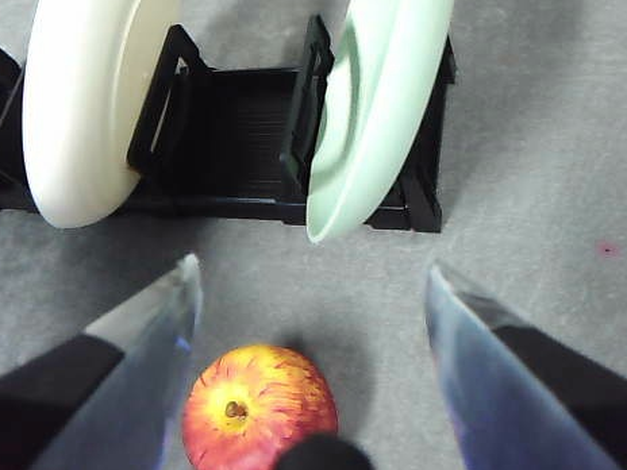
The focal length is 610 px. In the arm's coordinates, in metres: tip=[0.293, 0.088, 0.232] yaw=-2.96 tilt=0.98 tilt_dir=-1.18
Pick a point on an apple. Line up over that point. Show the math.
Apple: at (262, 397)
Going straight down, the gripper lands at: (440, 441)
Error right in the picture ≈ -0.073 m
Error up in the picture ≈ 0.011 m
Picture right, in the arm's axes = (cos(yaw), sin(yaw)) = (cos(-2.96), sin(-2.96)) = (-0.984, -0.181)
Picture up, in the arm's axes = (-sin(yaw), cos(yaw)) = (0.181, -0.984)
Move = error right · picture right + error up · picture up = -0.073 · (-0.984, -0.181) + 0.011 · (0.181, -0.984) = (0.074, 0.002) m
Goal = tip + move = (0.293, 0.088) + (0.074, 0.002) = (0.367, 0.090) m
Distance to move = √(0.074² + 0.002²) = 0.074 m
Already lined up (within 0.02 m)? 0.074 ≥ 0.02, so no
